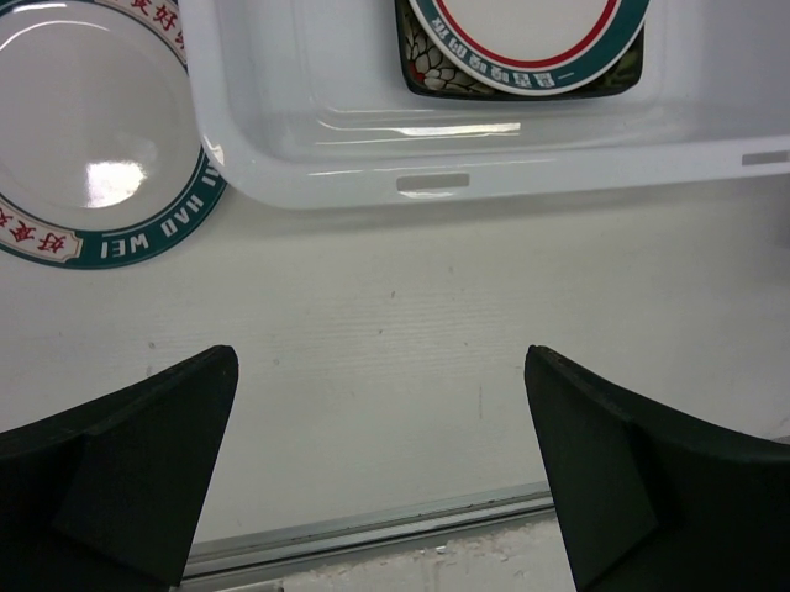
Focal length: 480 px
**Question:** Is the square black flowered plate at pixel x=432, y=74 located at the right of the gripper, in this picture?
**Answer:** Yes.

**Question:** remaining fingertip advance to the square black flowered plate at pixel x=432, y=74? Reply in plain English.
**Answer:** I'd say 25.3 cm.

**Question:** Determine whether the round plate at pixel x=108, y=178 is within 47 cm of the end-effector fingertips.
**Answer:** Yes.

